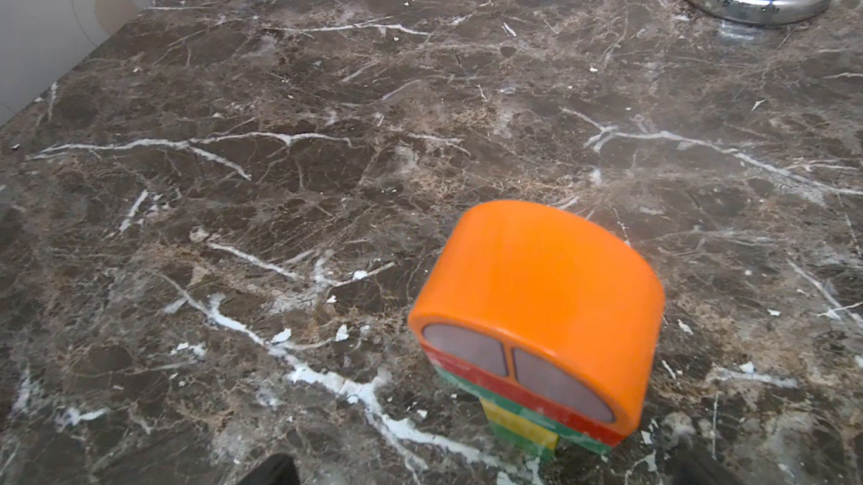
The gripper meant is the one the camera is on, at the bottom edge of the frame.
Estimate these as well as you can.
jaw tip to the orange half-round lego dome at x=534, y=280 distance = 46 millimetres.
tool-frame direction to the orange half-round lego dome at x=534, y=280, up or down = Up.
